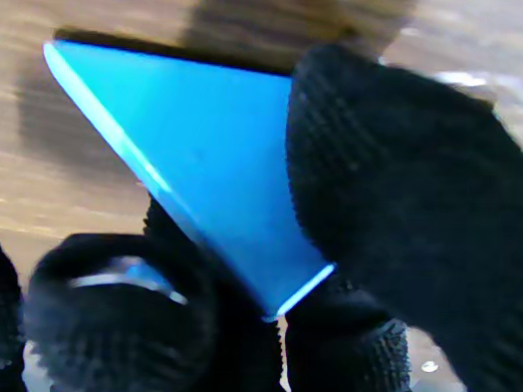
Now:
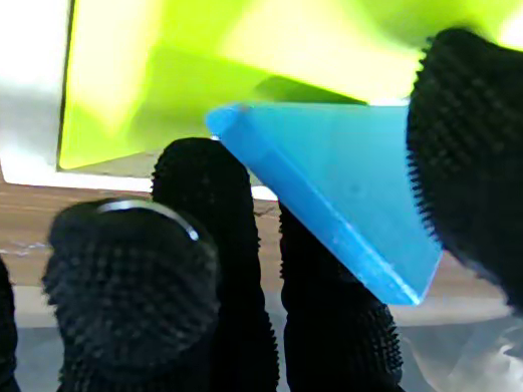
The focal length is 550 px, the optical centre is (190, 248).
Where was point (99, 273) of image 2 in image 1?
moved
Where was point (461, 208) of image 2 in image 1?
on the gripper
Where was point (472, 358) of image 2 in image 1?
out of view
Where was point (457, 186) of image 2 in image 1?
on the gripper
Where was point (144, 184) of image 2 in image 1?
out of view
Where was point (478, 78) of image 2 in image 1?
on the gripper
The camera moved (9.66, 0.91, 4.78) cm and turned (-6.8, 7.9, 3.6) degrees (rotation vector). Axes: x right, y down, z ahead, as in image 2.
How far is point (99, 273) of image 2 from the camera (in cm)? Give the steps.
Match in image 1: it moved, so can't triangulate
Estimated depth ≈ 6.3 cm
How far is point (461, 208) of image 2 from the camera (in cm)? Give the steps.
Match in image 1: it moves with the camera, so can't triangulate
Estimated depth ≈ 6.2 cm
